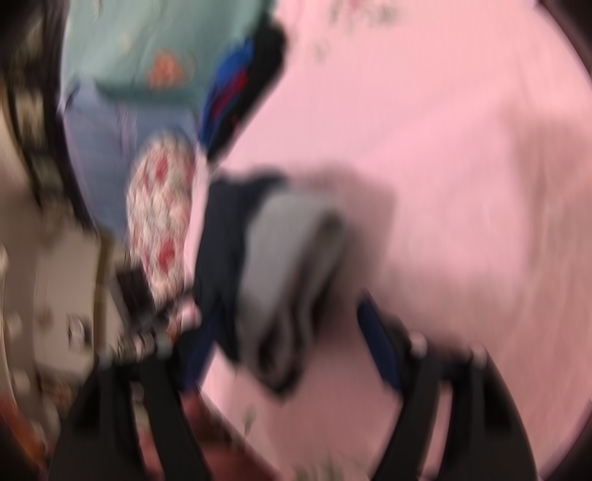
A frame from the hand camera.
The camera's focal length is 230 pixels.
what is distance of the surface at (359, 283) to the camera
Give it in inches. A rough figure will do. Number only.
5

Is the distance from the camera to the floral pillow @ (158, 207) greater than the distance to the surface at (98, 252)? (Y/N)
N

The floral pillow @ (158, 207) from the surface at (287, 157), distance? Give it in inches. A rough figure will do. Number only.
22

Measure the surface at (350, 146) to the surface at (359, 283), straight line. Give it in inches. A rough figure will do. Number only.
4

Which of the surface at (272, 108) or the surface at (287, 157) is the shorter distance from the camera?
surface at (287, 157)

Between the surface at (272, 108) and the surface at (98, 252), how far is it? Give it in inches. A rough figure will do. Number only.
102

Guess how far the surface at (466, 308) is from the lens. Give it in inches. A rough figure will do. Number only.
3

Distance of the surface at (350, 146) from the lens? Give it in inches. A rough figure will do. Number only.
7

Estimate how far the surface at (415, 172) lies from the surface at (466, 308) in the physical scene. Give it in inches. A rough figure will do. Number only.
3

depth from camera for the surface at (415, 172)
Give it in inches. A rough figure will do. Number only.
5

